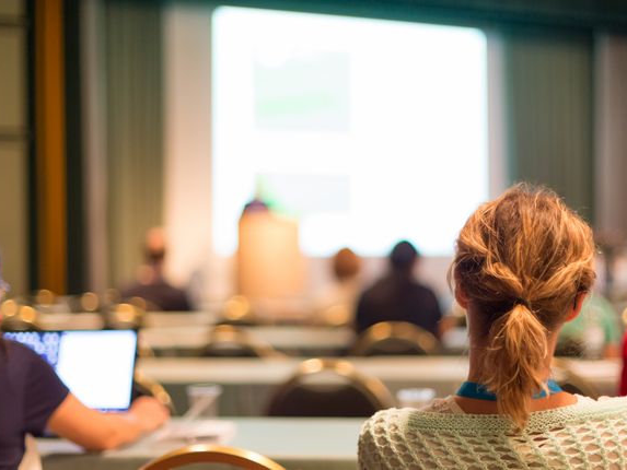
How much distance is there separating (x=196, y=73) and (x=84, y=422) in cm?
835

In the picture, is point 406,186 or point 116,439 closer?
point 116,439

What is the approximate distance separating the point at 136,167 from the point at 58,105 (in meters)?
1.41

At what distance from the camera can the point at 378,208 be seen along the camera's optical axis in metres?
10.4

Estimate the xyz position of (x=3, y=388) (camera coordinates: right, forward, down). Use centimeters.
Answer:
(-65, 194, 32)

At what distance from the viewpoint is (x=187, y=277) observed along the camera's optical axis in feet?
33.0

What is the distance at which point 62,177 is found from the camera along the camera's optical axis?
8.89m

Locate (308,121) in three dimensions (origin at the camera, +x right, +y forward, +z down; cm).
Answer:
(-6, 1014, -124)

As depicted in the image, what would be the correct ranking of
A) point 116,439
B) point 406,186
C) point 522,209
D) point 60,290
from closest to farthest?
point 522,209
point 116,439
point 60,290
point 406,186

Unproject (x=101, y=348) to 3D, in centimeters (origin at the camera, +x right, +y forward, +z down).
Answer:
(-55, 239, 29)

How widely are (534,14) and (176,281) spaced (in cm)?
533

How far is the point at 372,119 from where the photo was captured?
1045 cm

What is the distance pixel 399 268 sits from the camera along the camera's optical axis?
17.7 ft

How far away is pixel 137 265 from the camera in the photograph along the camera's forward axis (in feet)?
33.1

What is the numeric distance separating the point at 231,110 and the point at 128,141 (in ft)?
3.80

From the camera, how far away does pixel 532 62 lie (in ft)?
37.9

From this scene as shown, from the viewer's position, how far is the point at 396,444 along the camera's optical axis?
1281mm

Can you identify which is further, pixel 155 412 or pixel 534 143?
pixel 534 143

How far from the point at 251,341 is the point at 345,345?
914mm

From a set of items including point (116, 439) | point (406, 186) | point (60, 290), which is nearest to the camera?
point (116, 439)

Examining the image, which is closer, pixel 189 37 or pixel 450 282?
pixel 450 282

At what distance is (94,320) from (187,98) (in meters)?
4.70

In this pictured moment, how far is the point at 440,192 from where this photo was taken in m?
10.7
